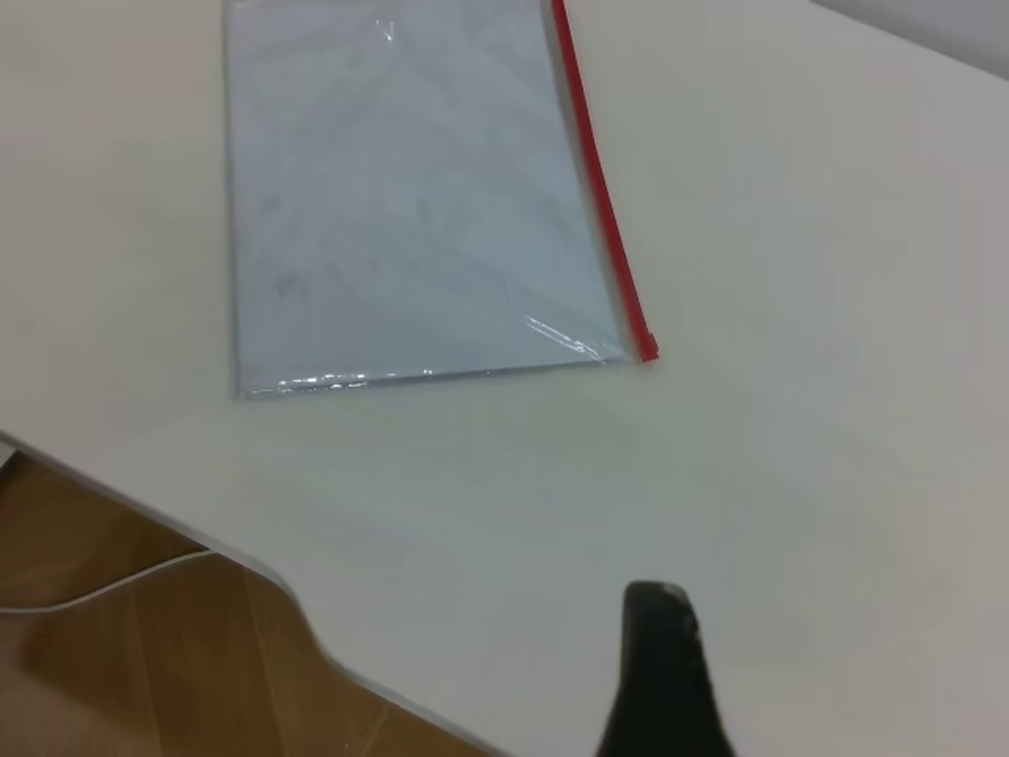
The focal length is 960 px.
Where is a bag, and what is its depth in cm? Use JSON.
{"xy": [396, 207], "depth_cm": 59.3}
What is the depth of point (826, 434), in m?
0.54
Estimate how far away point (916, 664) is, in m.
0.48
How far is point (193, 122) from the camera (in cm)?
61.1
